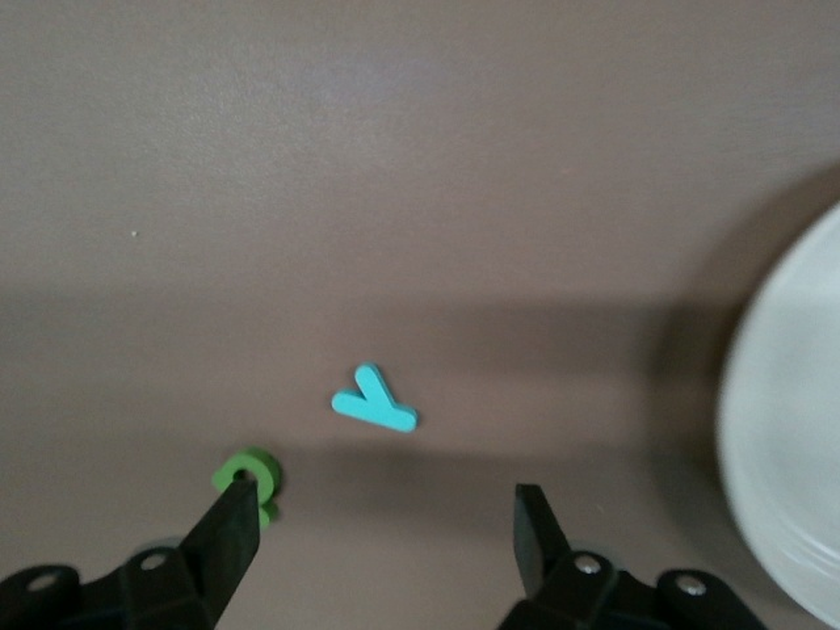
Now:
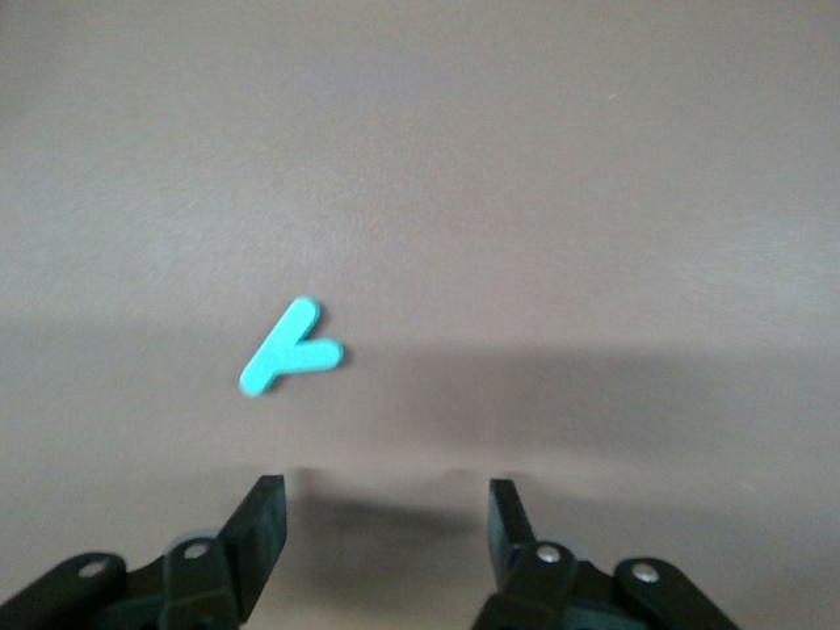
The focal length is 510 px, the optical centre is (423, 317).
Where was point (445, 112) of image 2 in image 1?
out of view
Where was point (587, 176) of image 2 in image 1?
out of view
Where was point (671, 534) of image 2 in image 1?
[675, 45]
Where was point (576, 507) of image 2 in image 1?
[591, 23]
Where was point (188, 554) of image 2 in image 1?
on the gripper
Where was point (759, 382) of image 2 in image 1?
out of view
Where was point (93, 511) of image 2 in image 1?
[168, 57]
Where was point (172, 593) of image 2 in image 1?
on the gripper
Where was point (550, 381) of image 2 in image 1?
out of view
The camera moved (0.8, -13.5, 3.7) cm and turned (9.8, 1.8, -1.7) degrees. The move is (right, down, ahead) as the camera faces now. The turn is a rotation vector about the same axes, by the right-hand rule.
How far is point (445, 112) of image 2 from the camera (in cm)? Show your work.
Match in image 1: out of view, so can't triangulate
Depth ~ 16.5 cm
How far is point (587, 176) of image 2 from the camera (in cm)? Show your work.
Match in image 1: out of view, so can't triangulate
Depth ~ 16.3 cm
